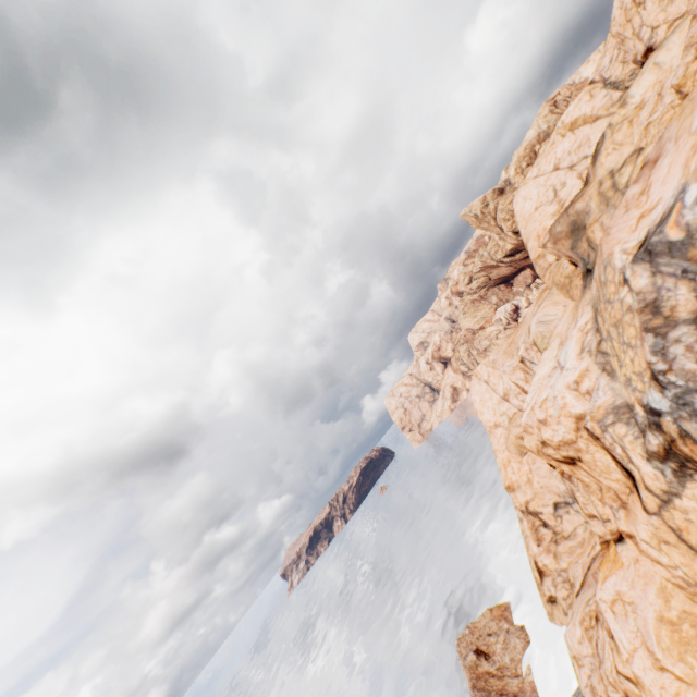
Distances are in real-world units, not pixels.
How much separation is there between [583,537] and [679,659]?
65.7ft

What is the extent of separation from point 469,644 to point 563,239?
43.3 metres

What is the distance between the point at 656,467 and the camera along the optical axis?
10273mm

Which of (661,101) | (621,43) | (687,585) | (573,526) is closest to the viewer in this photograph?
(687,585)

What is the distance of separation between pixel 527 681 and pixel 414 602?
32.9 meters

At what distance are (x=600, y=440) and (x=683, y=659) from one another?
11.5 m

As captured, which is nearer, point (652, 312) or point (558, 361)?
point (652, 312)

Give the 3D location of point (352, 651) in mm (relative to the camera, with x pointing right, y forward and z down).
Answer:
(751, 68688, 59780)

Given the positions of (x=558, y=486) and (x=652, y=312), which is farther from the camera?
(x=558, y=486)

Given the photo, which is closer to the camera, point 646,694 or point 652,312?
point 652,312

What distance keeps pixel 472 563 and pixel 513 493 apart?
20535 millimetres

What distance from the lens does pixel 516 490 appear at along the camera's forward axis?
39750mm

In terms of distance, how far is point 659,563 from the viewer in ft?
41.7

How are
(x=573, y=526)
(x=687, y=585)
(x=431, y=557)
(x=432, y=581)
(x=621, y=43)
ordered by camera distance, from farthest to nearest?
(x=431, y=557)
(x=432, y=581)
(x=573, y=526)
(x=621, y=43)
(x=687, y=585)

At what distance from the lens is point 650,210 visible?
9.13 m

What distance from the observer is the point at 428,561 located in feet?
220

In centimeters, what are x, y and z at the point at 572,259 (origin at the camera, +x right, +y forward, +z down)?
(1553, 2419, -616)

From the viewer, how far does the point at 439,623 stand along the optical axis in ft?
163

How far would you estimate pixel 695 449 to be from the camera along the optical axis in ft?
27.9

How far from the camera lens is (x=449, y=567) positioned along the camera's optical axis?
58438 mm

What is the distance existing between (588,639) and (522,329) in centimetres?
2322

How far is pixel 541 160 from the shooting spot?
110 ft

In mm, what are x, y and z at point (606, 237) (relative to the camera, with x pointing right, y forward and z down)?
(7928, 10727, -3402)
